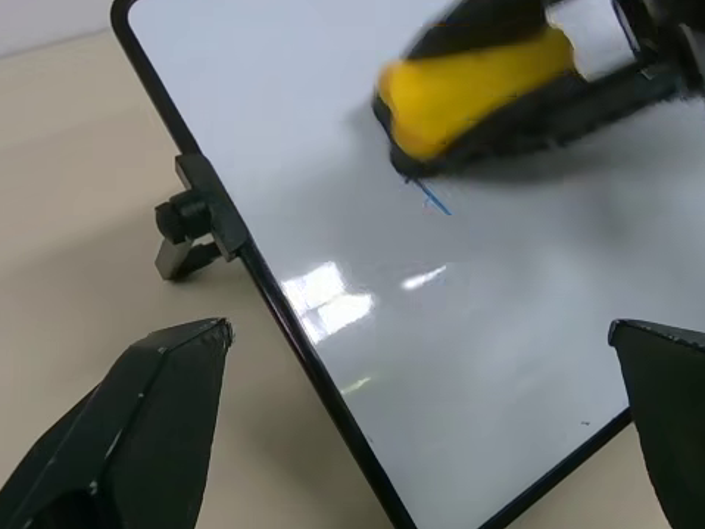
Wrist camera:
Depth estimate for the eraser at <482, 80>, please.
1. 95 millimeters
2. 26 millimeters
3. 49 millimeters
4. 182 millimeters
4.
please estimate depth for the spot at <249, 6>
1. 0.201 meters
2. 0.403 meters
1.
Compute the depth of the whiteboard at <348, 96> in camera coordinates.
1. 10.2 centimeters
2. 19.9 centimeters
2.
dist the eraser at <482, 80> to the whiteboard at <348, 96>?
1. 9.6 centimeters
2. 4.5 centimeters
2.
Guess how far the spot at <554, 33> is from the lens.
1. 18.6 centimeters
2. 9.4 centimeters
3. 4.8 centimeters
1.
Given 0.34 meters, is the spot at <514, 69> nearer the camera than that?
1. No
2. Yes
2.
